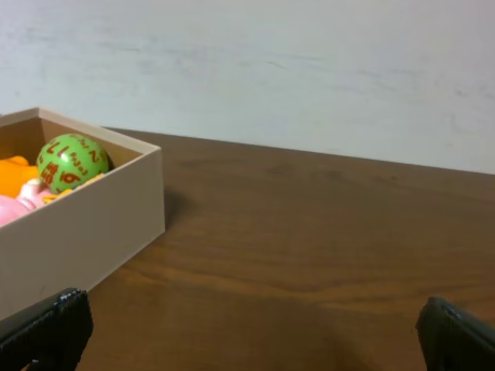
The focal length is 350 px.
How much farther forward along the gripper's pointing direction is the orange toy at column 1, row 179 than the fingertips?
About 240 mm.

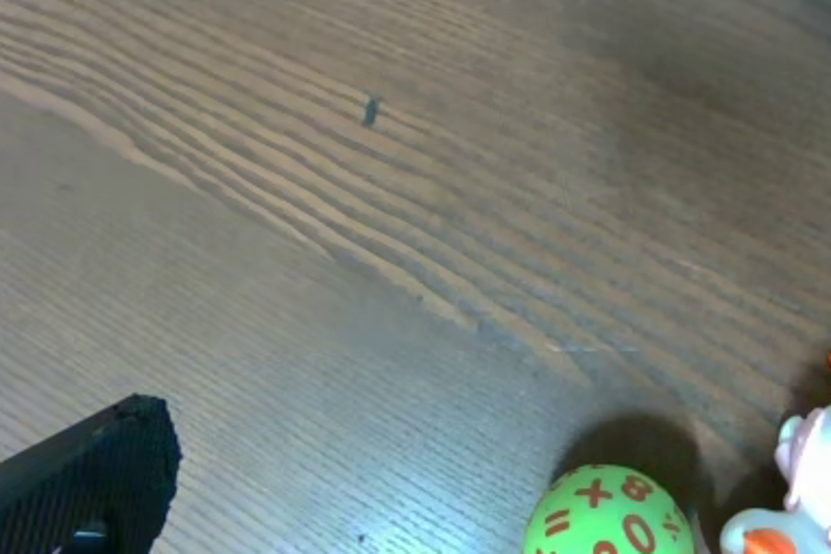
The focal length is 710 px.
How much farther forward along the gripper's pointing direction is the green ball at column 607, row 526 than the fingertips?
About 102 mm.

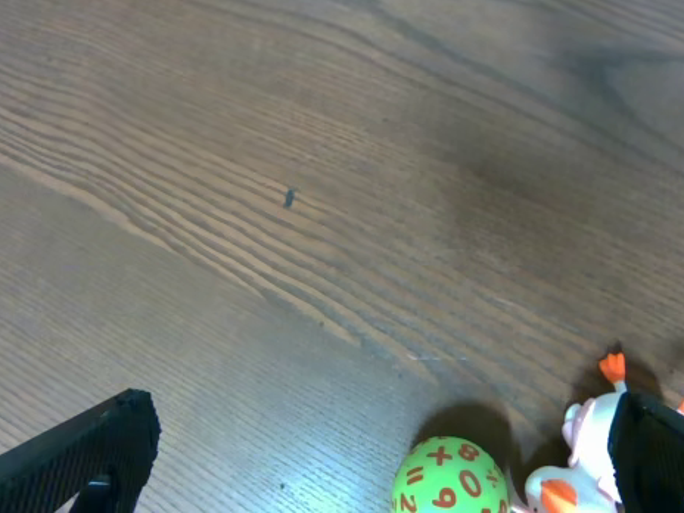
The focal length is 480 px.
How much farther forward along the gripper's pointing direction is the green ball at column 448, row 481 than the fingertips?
About 101 mm.

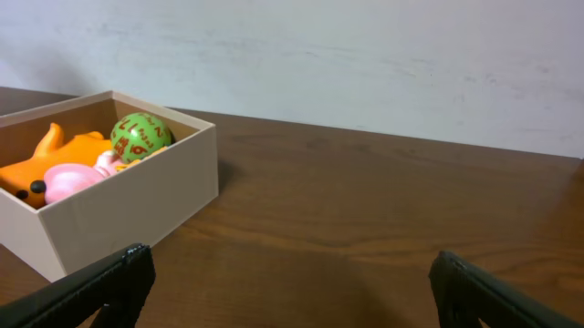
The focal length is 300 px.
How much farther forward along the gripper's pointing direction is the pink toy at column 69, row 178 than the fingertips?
About 180 mm.

